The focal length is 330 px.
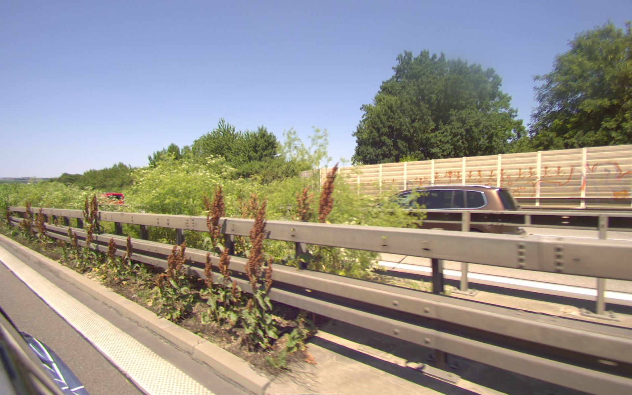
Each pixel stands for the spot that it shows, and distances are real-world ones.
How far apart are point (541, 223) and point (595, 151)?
17957mm

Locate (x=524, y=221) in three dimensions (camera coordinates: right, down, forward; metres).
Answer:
(2.61, 0.30, 4.02)

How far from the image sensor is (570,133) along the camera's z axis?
72.5ft

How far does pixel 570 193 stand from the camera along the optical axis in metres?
17.7

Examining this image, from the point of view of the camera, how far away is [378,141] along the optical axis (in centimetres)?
3841

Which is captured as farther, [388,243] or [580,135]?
[580,135]

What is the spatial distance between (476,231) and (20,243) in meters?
12.9

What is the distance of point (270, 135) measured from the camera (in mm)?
51104

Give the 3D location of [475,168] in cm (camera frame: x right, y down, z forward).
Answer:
(1039, -171, 2074)

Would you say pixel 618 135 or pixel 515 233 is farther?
pixel 618 135

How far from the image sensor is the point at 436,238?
224 cm

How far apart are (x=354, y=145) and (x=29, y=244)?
43499mm

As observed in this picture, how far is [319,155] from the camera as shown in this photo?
15.7 ft

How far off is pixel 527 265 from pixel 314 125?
285 centimetres

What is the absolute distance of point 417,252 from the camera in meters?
2.34

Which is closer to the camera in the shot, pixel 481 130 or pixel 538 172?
pixel 538 172

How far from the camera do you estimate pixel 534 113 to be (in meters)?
27.6

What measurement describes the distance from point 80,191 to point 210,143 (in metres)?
39.9

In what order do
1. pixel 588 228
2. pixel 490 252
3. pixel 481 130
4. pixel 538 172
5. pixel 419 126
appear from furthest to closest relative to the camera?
pixel 481 130 > pixel 419 126 > pixel 538 172 > pixel 588 228 > pixel 490 252

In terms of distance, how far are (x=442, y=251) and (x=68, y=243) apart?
10.8 metres

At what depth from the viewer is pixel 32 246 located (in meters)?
9.56

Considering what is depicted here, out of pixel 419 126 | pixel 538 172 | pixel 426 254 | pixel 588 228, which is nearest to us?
pixel 426 254

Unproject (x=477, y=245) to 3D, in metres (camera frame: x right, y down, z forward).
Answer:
(1.05, 0.30, 2.07)
